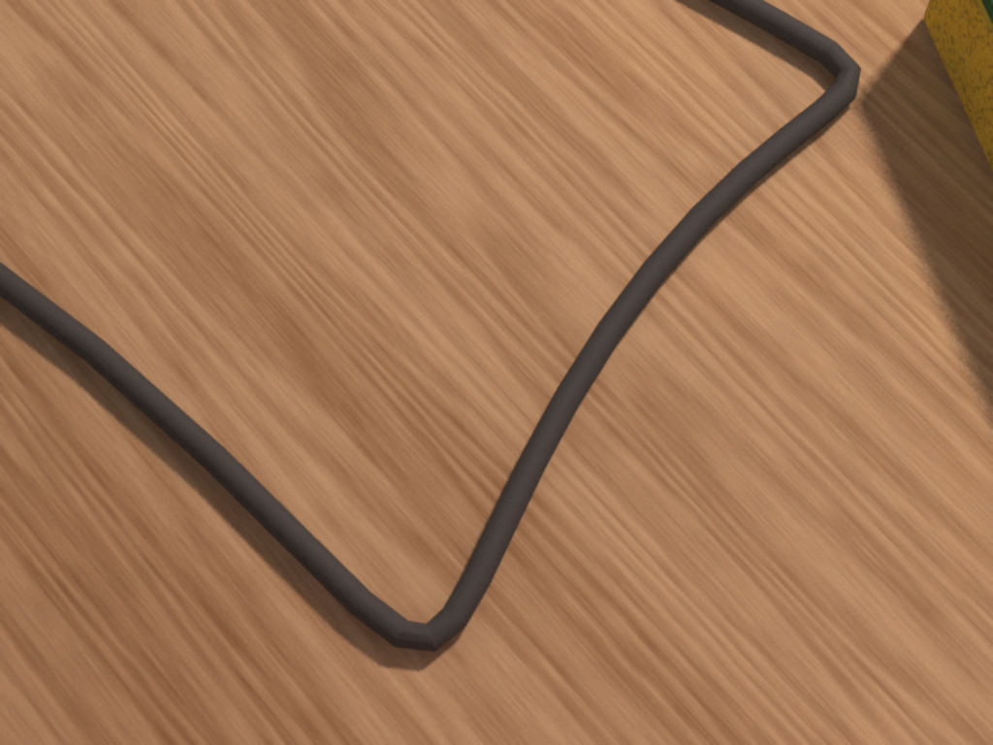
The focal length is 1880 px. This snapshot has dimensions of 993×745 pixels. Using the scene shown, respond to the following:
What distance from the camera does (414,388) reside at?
41.8cm

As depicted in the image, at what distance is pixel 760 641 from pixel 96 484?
14.6 cm

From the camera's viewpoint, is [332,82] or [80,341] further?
[332,82]

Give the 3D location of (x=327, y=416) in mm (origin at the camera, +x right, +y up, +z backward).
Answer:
(-37, -10, -415)

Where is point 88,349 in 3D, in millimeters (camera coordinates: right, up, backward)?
(-90, 5, -415)

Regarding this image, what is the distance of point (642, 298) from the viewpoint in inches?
16.60

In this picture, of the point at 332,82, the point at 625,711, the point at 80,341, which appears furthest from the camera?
the point at 332,82

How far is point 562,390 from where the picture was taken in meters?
0.412

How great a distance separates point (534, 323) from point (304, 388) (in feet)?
0.177

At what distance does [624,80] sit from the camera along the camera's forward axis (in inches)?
17.78

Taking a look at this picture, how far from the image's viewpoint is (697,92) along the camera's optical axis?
0.450 m

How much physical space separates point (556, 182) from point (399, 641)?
0.117 m

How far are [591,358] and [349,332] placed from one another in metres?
0.055

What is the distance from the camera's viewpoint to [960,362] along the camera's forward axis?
42.2 centimetres

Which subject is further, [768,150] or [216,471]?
[768,150]

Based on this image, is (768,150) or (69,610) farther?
(768,150)

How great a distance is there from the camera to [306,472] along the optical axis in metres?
0.410

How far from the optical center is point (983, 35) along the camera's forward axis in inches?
16.76

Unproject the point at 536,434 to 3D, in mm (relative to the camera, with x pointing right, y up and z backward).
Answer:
(9, -13, -408)

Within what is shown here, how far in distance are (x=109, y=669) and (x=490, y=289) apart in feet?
0.390

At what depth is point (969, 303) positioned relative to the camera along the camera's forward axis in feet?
1.404

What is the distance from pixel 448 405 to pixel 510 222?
48mm

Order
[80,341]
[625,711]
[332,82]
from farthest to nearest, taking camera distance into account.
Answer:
[332,82] > [80,341] > [625,711]
